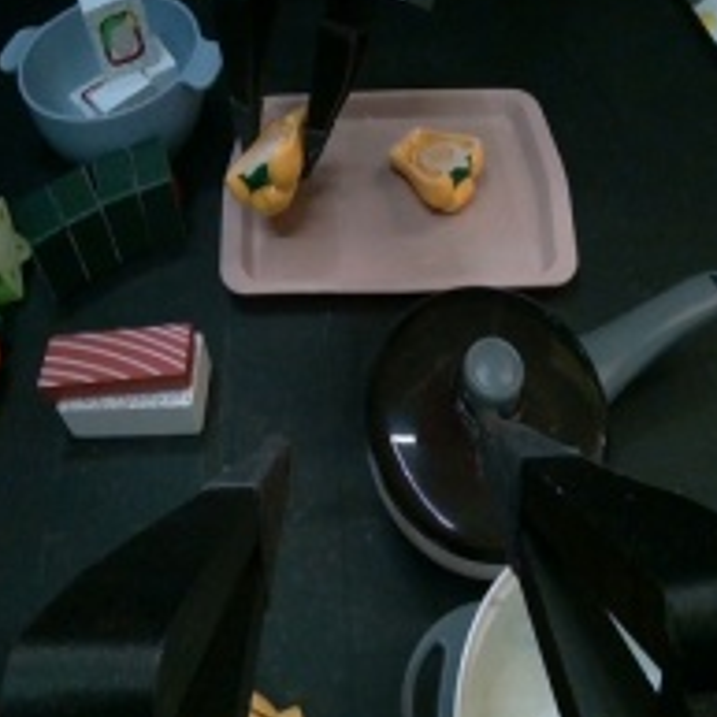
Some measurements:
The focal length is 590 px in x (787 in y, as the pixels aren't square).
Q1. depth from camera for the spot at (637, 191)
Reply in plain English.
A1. I'd say 405 mm.

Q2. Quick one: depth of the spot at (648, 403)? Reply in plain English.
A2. Approximately 326 mm.

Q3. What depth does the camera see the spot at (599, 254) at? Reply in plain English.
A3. 379 mm, roughly.

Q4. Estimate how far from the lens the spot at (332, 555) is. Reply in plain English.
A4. About 292 mm.

